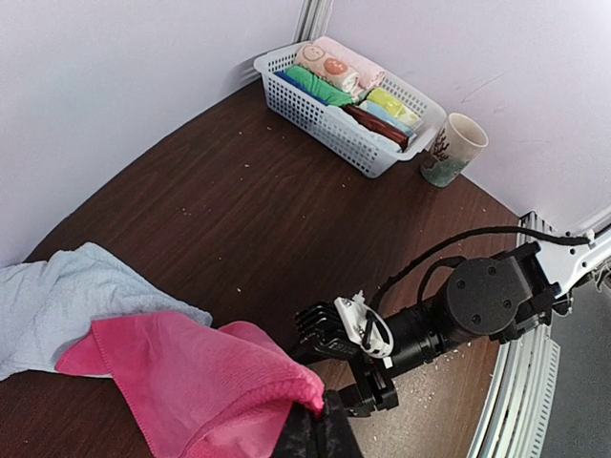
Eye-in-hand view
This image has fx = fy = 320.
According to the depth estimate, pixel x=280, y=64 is 58.9cm from the camera.
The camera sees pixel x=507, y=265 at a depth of 20.4cm.
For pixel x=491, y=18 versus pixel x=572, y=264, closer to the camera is pixel x=572, y=264.
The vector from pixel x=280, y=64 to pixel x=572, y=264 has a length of 60.7cm.
